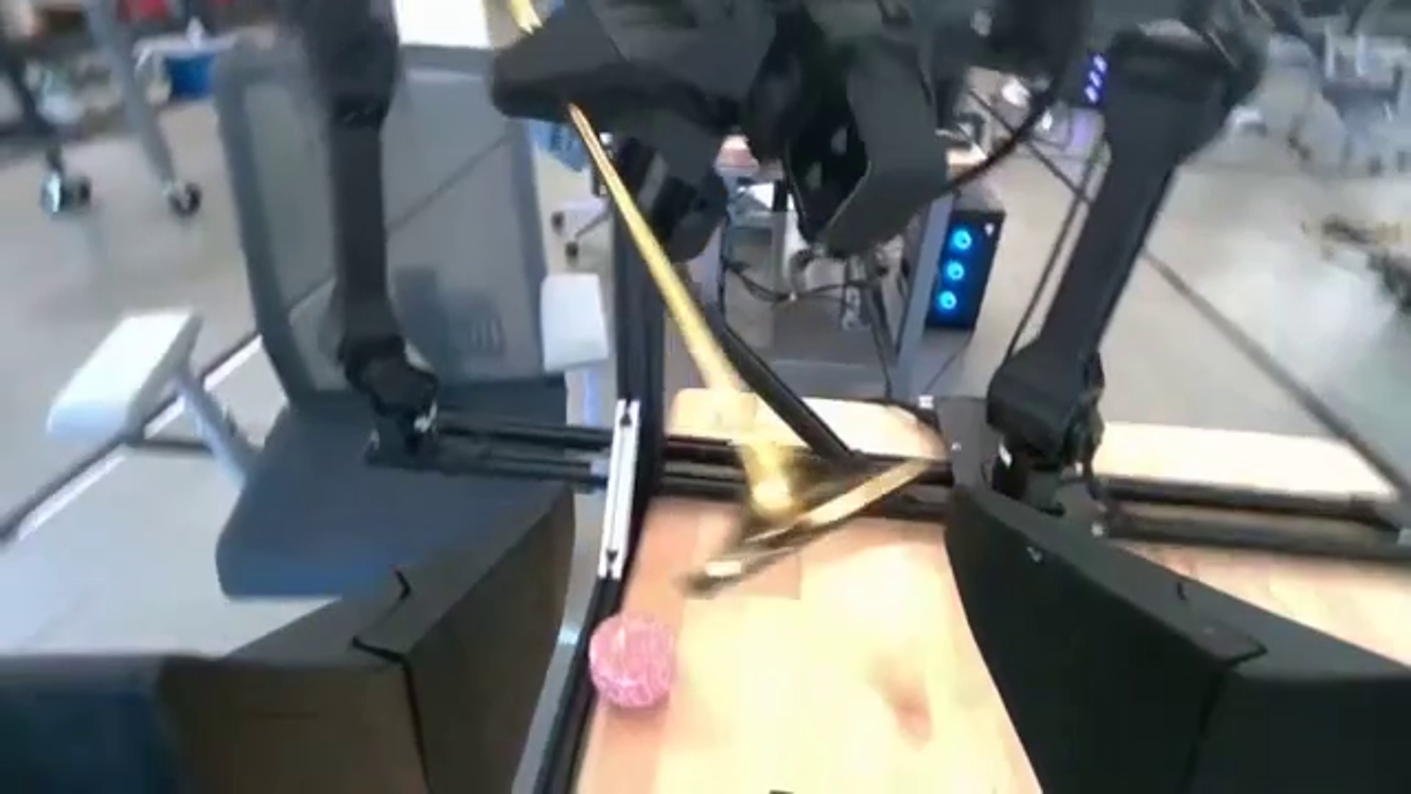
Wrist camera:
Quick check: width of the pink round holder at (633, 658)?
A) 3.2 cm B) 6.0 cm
B
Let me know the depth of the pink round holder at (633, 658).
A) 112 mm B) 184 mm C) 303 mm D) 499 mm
D
